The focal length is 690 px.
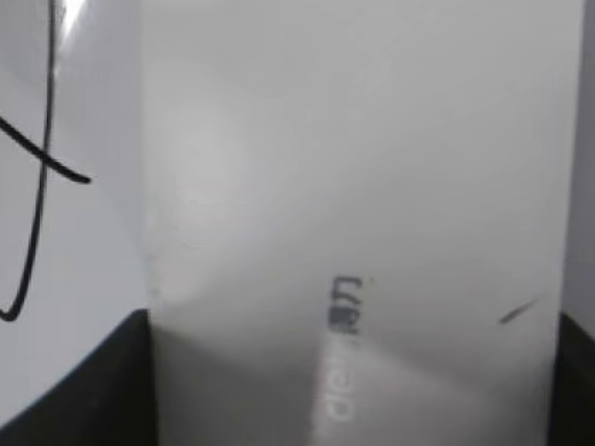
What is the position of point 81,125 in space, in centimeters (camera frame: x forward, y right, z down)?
(13.6, -4.1, -1.9)

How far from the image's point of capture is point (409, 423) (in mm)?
99

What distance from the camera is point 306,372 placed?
100mm

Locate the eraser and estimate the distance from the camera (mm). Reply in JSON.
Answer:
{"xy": [362, 173], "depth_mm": 92}

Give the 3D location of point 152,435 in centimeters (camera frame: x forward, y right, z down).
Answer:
(10.8, -2.1, 3.2)

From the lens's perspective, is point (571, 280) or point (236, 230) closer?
point (236, 230)

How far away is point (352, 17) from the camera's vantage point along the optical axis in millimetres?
89

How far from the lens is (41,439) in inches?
3.25

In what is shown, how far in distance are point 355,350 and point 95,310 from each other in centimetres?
7.0

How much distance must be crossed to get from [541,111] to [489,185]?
12 millimetres

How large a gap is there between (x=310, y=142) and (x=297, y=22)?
0.016 m

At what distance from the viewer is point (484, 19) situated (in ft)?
0.283

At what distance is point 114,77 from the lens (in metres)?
0.132

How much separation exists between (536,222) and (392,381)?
30 millimetres

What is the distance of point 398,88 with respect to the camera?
0.089 meters

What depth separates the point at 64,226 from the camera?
0.144 meters
